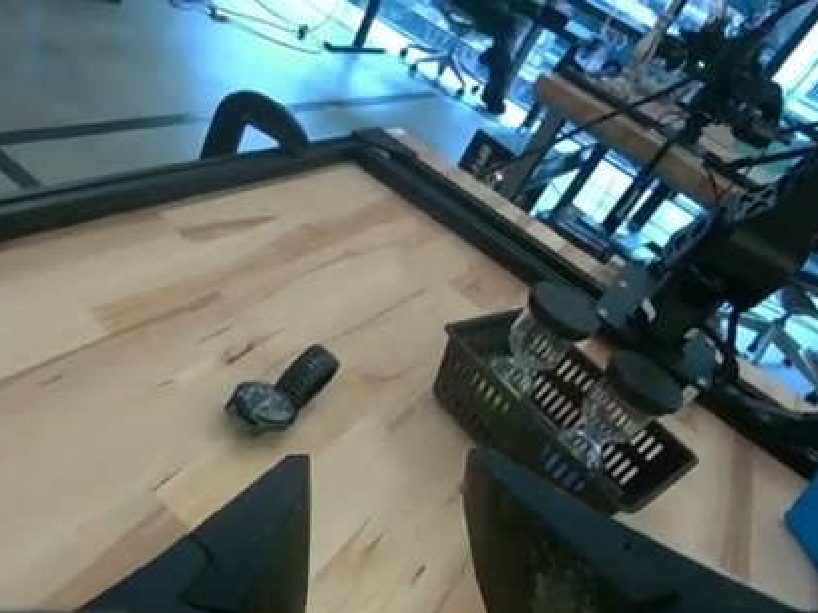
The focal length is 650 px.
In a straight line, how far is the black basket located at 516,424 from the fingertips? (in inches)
11.9 in
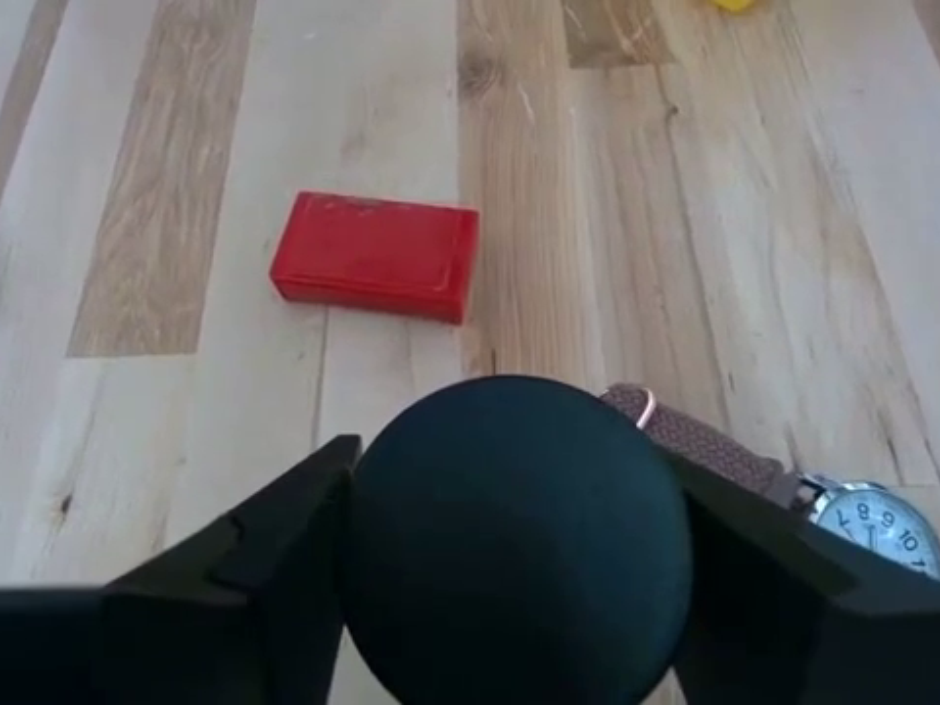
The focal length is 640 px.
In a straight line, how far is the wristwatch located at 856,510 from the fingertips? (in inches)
4.2 in
